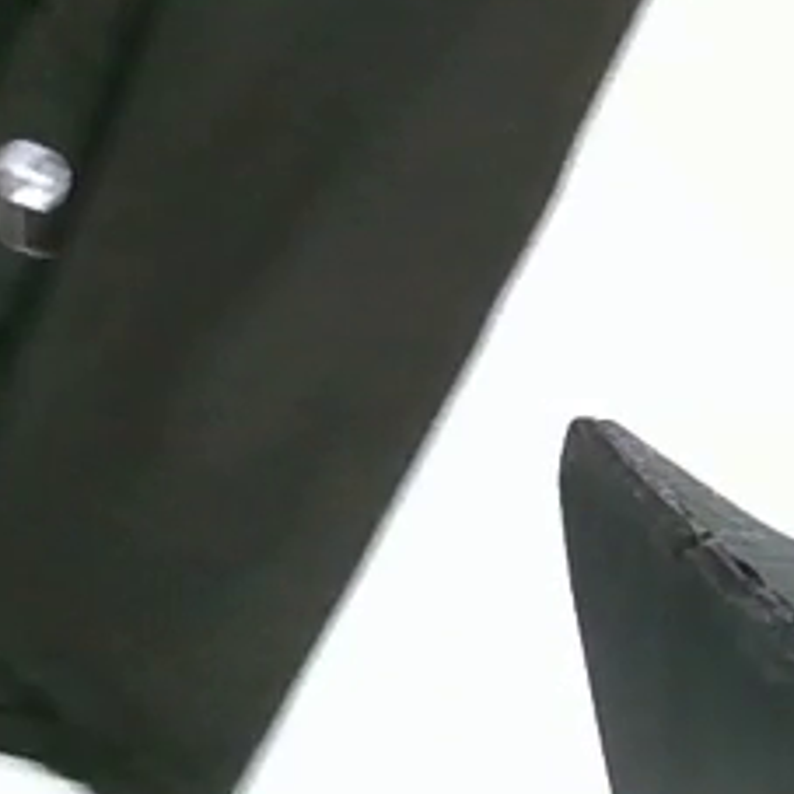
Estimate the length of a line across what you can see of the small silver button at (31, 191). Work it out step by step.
True size ≈ 2.1 cm
Opposite edges: (31, 141), (31, 257)
Size in pixels = 257 - 141 = 116 px
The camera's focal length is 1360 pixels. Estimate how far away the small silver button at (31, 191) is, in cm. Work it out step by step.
Depth = focal length × true size / size in pixels = 1360 × 2.1 / 116 = 24.6 cm
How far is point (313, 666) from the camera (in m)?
0.285
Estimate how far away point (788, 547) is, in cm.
10.5
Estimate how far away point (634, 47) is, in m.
0.271
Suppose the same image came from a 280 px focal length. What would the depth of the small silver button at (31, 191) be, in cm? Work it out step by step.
Depth = focal length × true size / size in pixels = 280 × 2.1 / 116 = 5.1 cm
